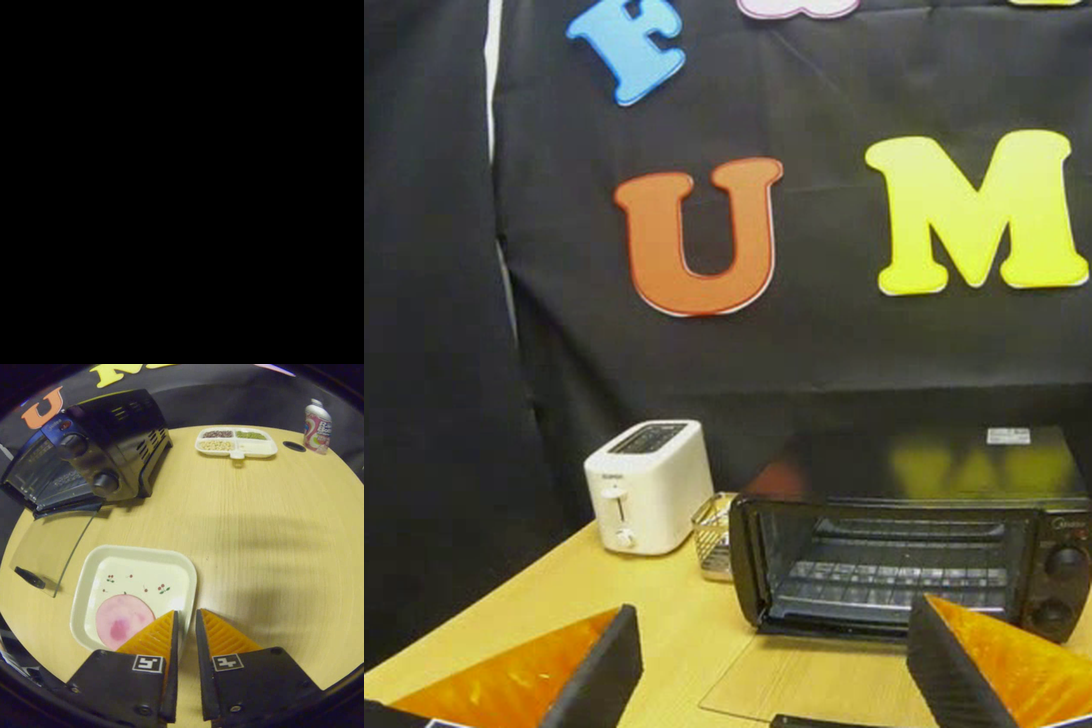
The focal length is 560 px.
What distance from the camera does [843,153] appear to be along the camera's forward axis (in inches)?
33.81

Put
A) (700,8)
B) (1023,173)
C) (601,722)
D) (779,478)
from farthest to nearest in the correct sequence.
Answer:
(700,8) > (1023,173) > (779,478) > (601,722)

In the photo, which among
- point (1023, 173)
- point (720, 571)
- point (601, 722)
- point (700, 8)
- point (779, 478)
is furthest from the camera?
point (700, 8)

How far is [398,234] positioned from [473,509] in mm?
595

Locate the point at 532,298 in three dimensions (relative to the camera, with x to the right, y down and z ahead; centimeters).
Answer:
(-39.1, -14.9, 104.9)

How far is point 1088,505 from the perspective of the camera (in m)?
0.37

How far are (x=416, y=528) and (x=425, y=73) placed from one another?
38.51 inches

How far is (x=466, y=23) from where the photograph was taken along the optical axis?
2.827ft

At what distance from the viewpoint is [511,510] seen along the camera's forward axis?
102.5 cm

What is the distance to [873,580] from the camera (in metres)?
0.55

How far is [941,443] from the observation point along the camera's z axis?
57.2 cm

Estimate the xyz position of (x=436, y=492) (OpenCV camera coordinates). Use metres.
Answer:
(-0.548, 0.262, 0.900)

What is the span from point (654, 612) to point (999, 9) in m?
1.20

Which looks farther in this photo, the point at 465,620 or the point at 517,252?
the point at 517,252

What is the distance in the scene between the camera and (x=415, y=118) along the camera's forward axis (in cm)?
82.6

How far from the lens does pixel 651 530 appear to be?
2.404 ft

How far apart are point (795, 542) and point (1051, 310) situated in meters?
0.57

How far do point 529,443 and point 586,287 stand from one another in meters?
0.37

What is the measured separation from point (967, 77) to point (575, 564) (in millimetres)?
1084

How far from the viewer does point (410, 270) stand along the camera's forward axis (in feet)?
2.82

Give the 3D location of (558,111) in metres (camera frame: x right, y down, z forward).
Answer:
(-0.355, -0.581, 0.982)

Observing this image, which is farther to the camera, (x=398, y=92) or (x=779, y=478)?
(x=398, y=92)

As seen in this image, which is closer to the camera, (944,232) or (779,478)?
(779,478)
